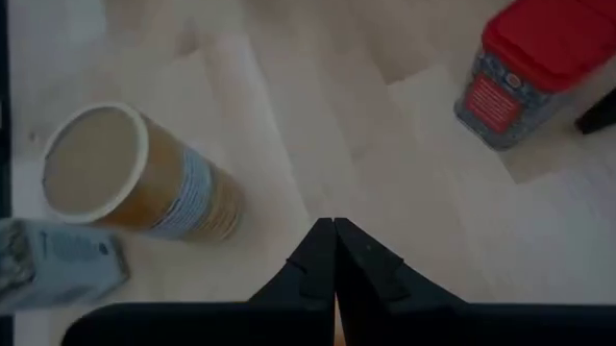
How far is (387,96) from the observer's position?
0.249 metres

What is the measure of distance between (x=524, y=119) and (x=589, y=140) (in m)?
0.069

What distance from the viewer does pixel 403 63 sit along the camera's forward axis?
25.4 centimetres

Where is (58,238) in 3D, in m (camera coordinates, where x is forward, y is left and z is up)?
(0.208, 0.157, -0.041)

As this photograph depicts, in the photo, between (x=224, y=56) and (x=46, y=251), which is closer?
(x=46, y=251)

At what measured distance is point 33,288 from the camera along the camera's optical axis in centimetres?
18.2

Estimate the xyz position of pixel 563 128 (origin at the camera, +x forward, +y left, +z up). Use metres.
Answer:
(0.217, -0.163, 0.028)

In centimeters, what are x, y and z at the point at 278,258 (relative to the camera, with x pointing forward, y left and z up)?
(22.9, 2.0, -5.8)

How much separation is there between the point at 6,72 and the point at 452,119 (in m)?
0.436

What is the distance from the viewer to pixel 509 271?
0.199 meters

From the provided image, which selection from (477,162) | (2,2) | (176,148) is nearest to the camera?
(176,148)

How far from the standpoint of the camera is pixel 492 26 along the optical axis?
0.161 meters

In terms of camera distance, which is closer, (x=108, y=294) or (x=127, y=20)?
(x=108, y=294)

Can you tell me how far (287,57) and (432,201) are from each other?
0.160 m

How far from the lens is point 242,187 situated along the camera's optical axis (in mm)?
251

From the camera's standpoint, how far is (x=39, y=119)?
31.6cm

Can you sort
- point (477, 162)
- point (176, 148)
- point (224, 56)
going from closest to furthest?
point (176, 148)
point (477, 162)
point (224, 56)

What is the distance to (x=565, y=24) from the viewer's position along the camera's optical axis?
15.2 cm

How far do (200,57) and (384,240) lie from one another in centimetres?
21.8

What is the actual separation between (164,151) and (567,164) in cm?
23.4

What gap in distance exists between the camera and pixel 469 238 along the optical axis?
209 millimetres

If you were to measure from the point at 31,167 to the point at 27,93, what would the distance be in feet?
0.284

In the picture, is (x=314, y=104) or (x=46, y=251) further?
(x=314, y=104)
